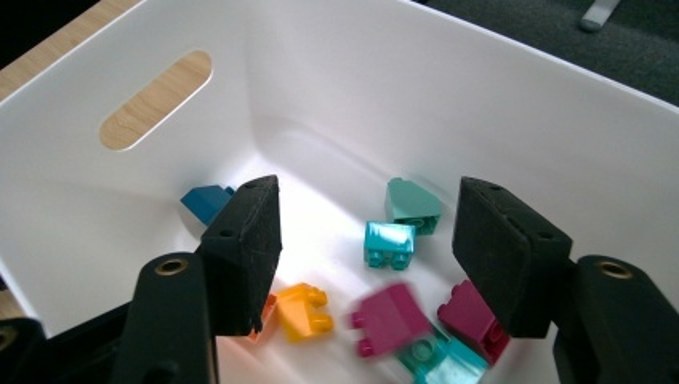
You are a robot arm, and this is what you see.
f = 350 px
1. Horizontal direction for moving the slot handle to the green brick at (412, 207)? (left/right)
Right
2. On the screen, which way vertically is the orange brick at (306, 312) from the teal brick at (388, 244)? Up or down?
Down
3. Is the teal brick at (388, 244) too wide to fit in a gripper that opens to 1.3 cm?
Yes
